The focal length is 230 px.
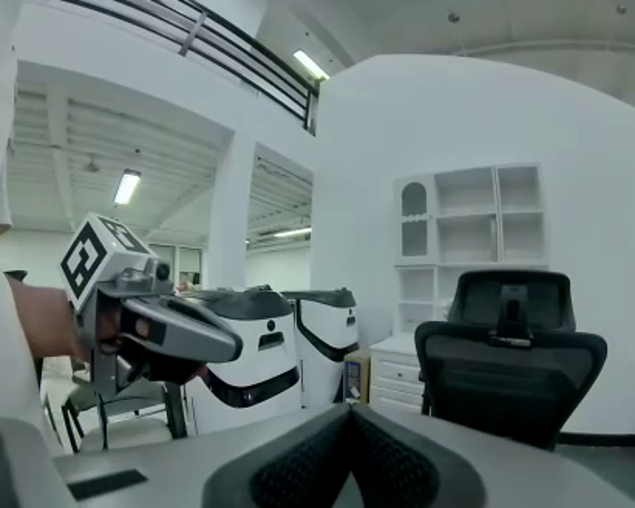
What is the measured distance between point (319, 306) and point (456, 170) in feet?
4.100

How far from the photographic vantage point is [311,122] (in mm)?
2717

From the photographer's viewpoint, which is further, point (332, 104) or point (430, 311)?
point (332, 104)

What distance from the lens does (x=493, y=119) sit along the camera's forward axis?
1.293 meters

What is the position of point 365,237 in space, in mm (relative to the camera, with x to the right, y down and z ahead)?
(394, -147, 1925)

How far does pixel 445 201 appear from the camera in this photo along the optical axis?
1.482 meters

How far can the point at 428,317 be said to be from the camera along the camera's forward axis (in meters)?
1.395

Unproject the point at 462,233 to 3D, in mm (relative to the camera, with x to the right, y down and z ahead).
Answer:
(956, -161, 1384)

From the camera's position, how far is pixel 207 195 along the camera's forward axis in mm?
3382

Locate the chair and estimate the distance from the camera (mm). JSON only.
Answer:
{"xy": [510, 351], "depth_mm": 392}

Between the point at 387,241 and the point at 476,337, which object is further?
the point at 387,241

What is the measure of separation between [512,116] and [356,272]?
1.685 metres

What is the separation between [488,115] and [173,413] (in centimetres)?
257.9

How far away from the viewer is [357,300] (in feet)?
6.157

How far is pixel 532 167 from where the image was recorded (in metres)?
1.034

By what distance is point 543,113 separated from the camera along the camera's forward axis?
1052 millimetres

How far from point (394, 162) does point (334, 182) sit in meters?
0.638

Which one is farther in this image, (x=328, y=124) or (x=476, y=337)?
(x=328, y=124)
